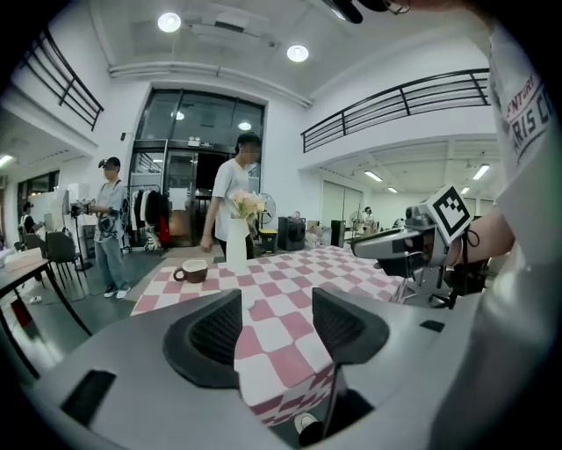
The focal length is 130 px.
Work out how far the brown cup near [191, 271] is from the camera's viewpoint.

The brown cup near [191, 271] sits 0.39 metres from the camera.

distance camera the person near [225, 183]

The distance between the lens and the person near [225, 183] is 0.90 metres.

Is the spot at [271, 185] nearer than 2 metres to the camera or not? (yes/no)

No

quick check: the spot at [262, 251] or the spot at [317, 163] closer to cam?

Weighing the spot at [262, 251] against the spot at [317, 163] for camera distance, the nearer is the spot at [262, 251].

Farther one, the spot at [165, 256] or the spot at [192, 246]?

Ranking the spot at [165, 256] and the spot at [192, 246] by depth, the farther comes out as the spot at [192, 246].

